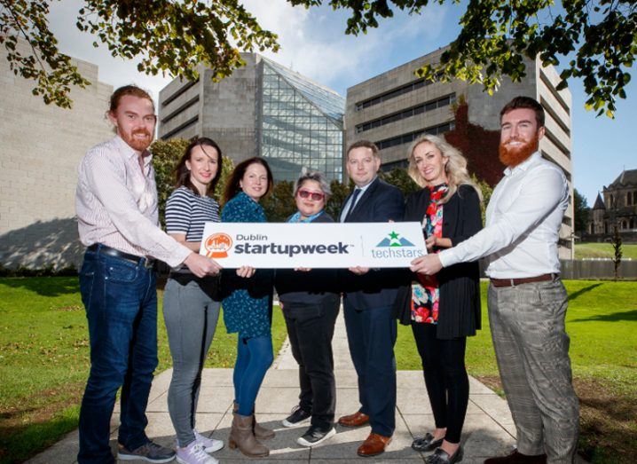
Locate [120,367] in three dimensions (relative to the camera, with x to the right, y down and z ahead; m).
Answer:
(-1.47, 1.00, 3.00)

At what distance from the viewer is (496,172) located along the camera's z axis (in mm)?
48219

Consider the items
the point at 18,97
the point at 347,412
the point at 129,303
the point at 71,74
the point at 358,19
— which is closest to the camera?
the point at 129,303

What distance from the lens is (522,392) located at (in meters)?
3.24

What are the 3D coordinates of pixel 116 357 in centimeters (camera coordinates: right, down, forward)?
(-148, 93, 298)

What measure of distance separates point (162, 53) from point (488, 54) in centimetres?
514

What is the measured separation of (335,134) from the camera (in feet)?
222

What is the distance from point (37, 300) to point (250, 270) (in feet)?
62.2

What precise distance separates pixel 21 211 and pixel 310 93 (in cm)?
5335

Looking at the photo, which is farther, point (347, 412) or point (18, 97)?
point (18, 97)

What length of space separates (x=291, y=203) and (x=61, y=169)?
18217 millimetres

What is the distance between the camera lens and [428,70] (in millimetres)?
6863

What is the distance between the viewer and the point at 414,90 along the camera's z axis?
186 ft

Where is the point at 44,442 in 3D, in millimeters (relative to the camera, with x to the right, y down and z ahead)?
(-2571, 1975, 3812)

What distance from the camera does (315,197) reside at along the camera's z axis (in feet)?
13.1

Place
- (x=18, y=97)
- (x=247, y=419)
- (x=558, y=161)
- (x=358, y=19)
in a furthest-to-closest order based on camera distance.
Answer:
(x=558, y=161) → (x=18, y=97) → (x=358, y=19) → (x=247, y=419)

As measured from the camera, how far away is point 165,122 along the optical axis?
78.1 meters

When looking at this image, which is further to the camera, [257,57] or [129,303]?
[257,57]

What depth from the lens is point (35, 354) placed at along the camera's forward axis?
8523mm

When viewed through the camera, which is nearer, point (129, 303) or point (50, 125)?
point (129, 303)

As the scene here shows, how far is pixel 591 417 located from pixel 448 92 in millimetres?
53177

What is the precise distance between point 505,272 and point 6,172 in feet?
98.0

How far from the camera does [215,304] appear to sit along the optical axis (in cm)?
352
